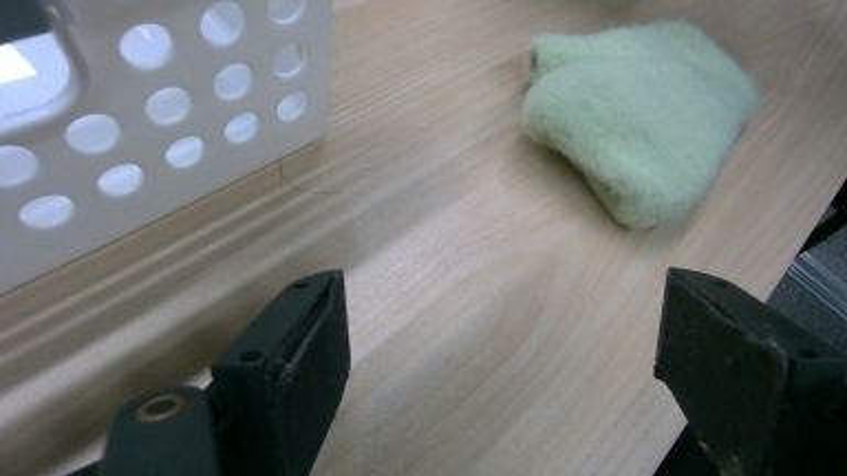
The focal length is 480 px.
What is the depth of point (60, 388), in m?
0.104
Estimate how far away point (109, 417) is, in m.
0.103
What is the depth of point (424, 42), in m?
0.189
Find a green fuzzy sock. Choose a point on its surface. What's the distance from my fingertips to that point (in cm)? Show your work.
Where the fingertips would meet: at (508, 296), depth: about 11.4 cm
Green fuzzy sock: at (640, 102), depth: about 16.2 cm
Forward = object depth - fingertip depth = 16.2 - 11.4 = 4.8 cm
Right of the fingertips: about 4.9 cm
Down from the fingertips: about -6.3 cm
Distance = sqrt(forward^2 + right^2 + down^2) = sqrt(4.8^2 + 4.9^2 + (-6.3)^2) = 9.3 cm
